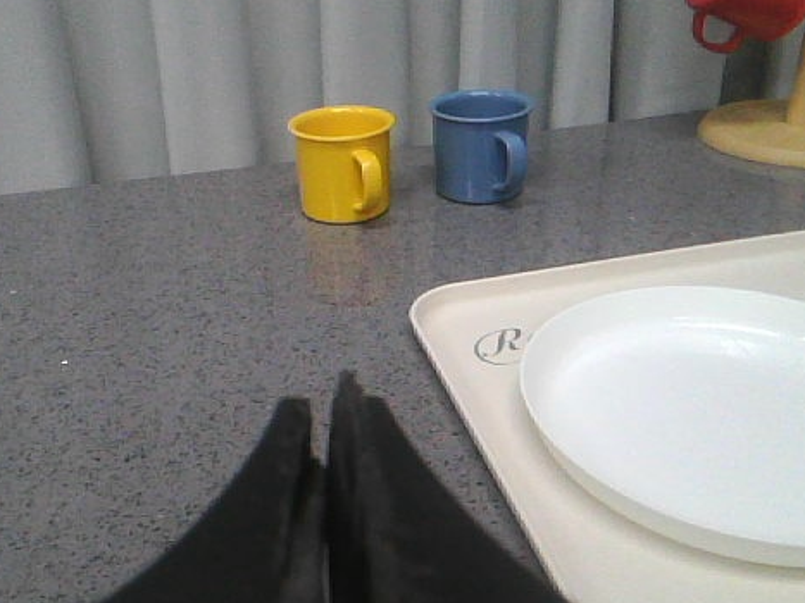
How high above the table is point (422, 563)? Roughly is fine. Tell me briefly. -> Its height is 7 inches.
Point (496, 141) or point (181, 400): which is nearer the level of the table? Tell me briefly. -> It's point (181, 400).
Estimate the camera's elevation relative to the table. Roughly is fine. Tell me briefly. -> The camera is at 10 inches.
